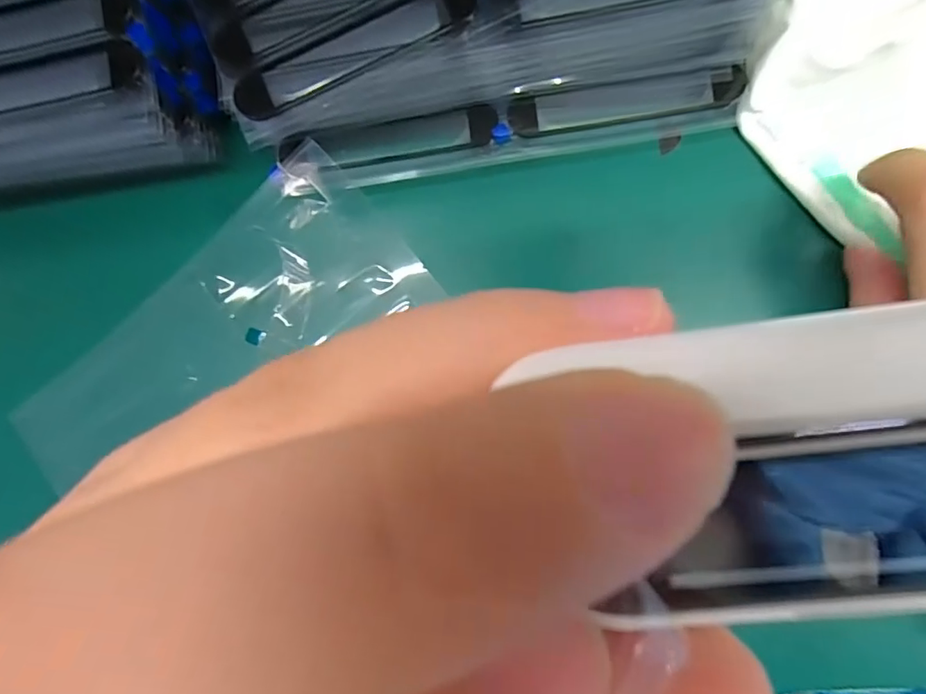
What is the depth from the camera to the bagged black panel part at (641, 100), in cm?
18.4
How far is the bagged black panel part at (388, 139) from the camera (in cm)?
18.9
